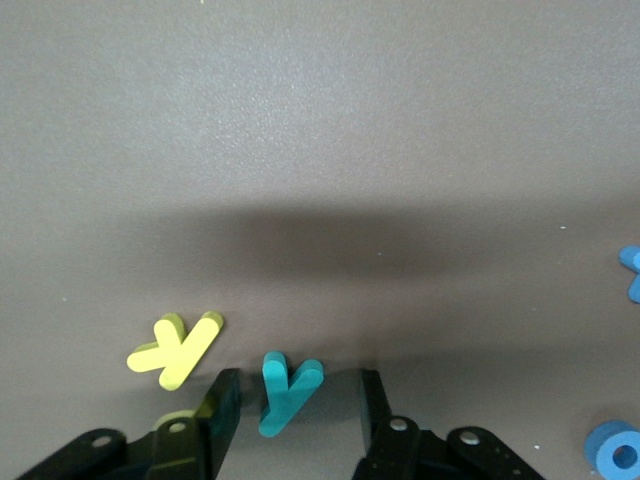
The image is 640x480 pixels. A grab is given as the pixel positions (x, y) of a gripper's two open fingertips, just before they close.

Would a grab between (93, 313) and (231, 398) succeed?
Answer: Yes

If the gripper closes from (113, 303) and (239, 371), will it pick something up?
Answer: Yes

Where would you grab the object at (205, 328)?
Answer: [[118, 289], [233, 395]]

